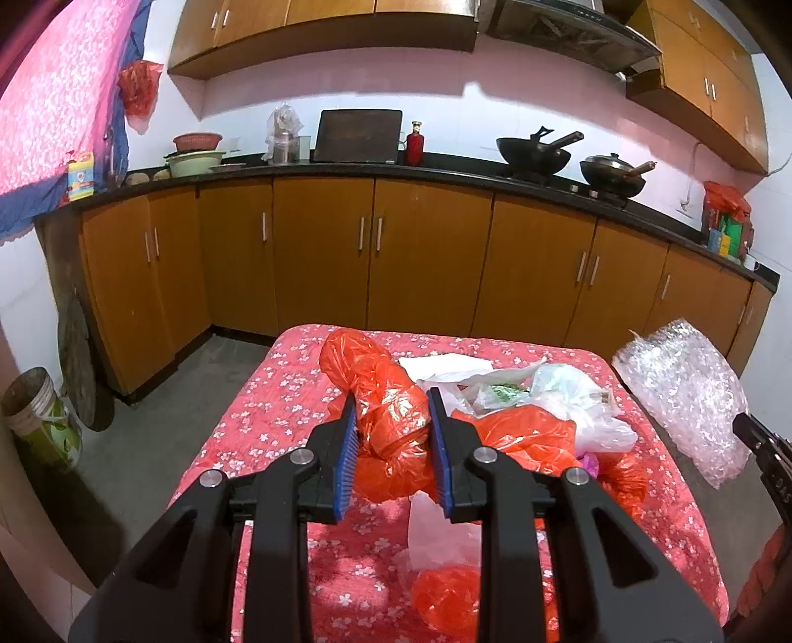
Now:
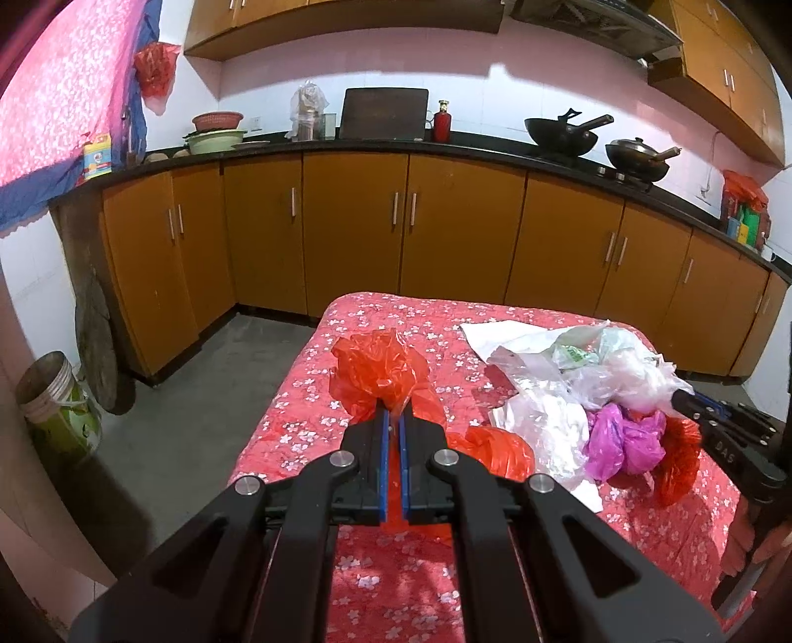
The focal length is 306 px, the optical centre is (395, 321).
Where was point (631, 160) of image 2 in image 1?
[606, 177]
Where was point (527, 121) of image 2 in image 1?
[499, 141]
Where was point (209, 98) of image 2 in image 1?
[191, 117]
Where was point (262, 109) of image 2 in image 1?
[243, 129]
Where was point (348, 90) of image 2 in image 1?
[323, 112]
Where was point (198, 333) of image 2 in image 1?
[174, 353]
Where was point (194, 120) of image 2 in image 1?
[175, 140]
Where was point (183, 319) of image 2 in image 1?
[160, 340]
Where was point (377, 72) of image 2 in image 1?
[353, 93]
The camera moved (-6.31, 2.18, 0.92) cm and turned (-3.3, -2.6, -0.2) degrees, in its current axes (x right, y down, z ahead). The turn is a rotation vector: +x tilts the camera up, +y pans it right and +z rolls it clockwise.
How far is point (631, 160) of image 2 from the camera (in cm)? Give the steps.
Same point in image 1: (606, 177)
Lens distortion: too large to triangulate
Depth by eye: about 83.4 cm
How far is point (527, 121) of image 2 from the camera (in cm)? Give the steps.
Same point in image 1: (499, 141)
Lens distortion: too large to triangulate
Depth by eye: about 92.2 cm
